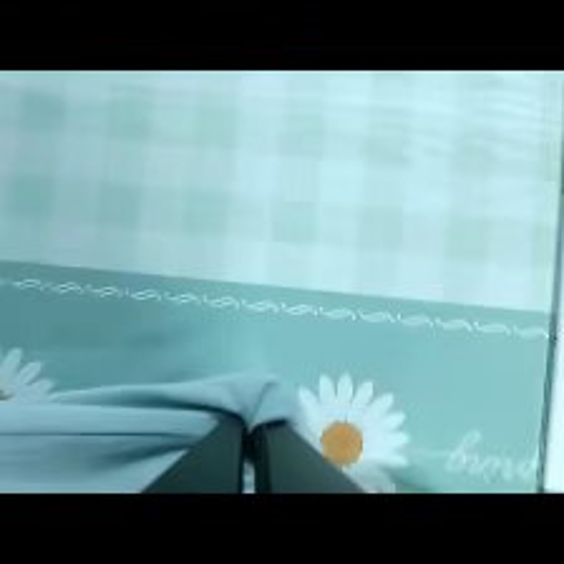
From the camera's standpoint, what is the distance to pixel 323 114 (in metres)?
0.537

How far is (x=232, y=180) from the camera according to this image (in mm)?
531

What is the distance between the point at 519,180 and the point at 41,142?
440 millimetres

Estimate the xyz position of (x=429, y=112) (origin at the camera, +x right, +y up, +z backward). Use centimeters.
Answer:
(17.1, 18.8, -53.6)

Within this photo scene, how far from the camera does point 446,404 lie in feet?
1.702

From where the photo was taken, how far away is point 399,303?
1.719 ft

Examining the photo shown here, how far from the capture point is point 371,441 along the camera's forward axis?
51.7 cm

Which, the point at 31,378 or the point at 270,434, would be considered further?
the point at 31,378

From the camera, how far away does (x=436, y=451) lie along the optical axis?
0.517m

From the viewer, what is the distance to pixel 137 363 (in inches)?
20.24

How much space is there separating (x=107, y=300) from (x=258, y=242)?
14.7cm

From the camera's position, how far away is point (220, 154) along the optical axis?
53.2 cm

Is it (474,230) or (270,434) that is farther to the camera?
(474,230)

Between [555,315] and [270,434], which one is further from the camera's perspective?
[555,315]

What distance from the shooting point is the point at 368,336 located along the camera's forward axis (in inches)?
20.55

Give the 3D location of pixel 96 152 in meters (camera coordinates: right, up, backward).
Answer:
(-0.136, 0.149, -0.531)

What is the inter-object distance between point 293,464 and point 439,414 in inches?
16.06

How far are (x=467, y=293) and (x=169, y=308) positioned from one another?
0.269 metres

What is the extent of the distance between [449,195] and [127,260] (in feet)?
0.988

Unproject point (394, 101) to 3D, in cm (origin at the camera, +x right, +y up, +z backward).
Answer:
(13.8, 19.7, -53.8)

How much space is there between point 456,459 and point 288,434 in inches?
15.75
